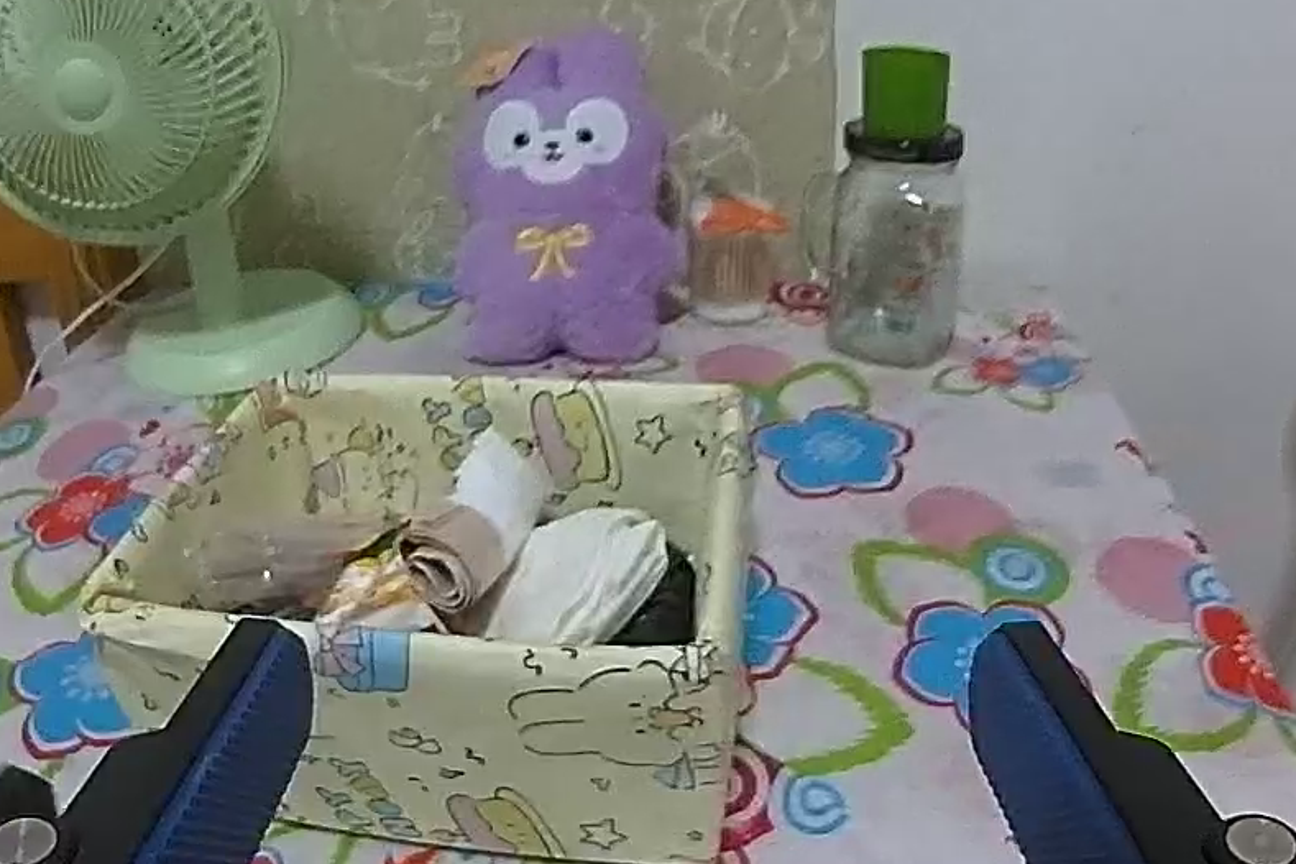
distance from camera to the green fan = 46.7 cm
the purple plush camera distance = 60.2 cm
the purple plush breadth = 12.3 cm
